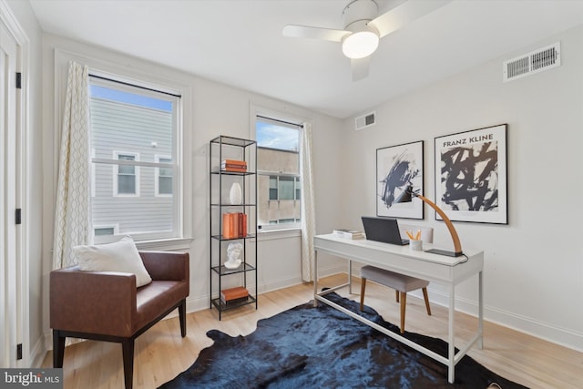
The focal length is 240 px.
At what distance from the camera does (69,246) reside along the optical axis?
6.53 feet

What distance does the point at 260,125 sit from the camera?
132 inches

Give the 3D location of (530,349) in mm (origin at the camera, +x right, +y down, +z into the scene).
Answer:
(1953, 1265, 1987)

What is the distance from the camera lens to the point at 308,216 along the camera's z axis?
352cm

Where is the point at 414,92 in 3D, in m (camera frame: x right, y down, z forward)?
(1.56, -1.30, 3.09)

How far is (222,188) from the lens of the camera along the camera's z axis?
2.89 m

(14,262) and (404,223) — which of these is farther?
(404,223)

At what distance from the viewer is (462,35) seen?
204 cm

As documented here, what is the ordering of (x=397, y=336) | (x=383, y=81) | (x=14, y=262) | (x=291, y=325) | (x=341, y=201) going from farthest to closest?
(x=341, y=201), (x=383, y=81), (x=291, y=325), (x=397, y=336), (x=14, y=262)

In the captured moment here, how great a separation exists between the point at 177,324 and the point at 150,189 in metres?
1.38

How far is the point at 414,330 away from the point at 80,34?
154 inches

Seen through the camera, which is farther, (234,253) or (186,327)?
(234,253)

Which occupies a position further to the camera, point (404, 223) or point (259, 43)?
point (404, 223)

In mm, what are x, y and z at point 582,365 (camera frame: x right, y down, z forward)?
(2135, 1256, 1784)

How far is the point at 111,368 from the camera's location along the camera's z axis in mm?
1770

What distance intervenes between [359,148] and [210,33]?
8.43 ft

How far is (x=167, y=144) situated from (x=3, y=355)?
1957mm

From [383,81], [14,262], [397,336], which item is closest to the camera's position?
[14,262]

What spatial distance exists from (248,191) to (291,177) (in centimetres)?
78

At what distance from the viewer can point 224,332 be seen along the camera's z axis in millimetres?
2252

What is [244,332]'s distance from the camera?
224cm

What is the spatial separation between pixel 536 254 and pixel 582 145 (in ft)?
3.21

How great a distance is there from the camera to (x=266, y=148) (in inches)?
133
